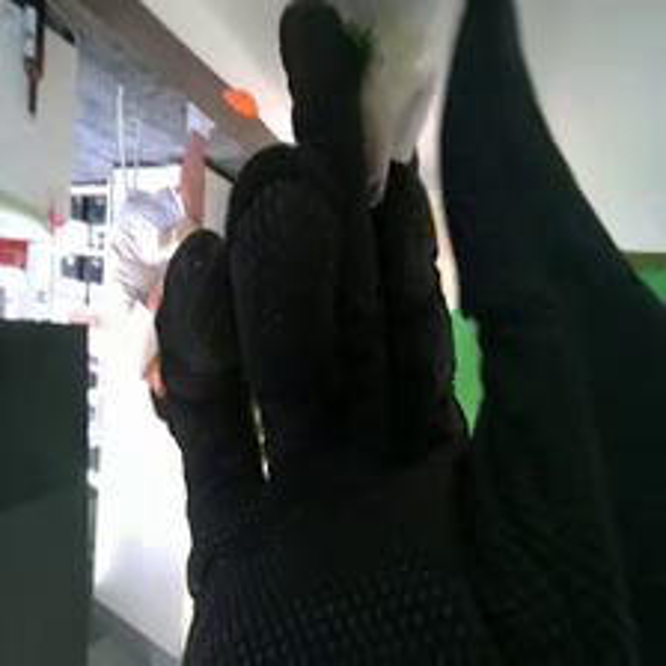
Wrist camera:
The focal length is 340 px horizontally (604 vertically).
the depth at the point at x=7, y=331?
(A) 1.5 ft (B) 1.0 ft (C) 0.7 ft
(A)
Under 2.4 ft from the camera, the point at x=57, y=49?
(A) Yes (B) No
(B)
Range to the point at x=57, y=373?
(A) 1.6 ft (B) 0.9 ft
(A)
